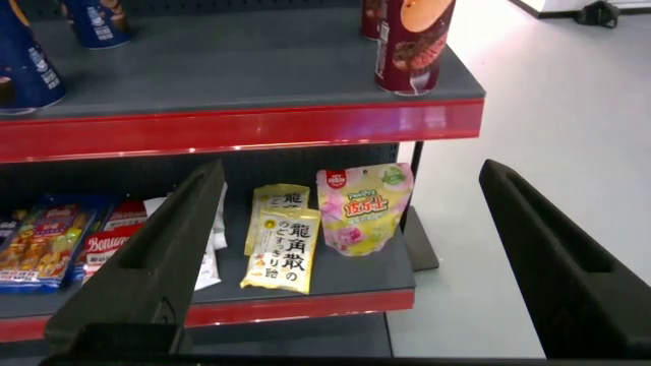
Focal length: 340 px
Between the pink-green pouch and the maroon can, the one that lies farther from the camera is the pink-green pouch.
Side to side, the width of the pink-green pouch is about 164 mm.
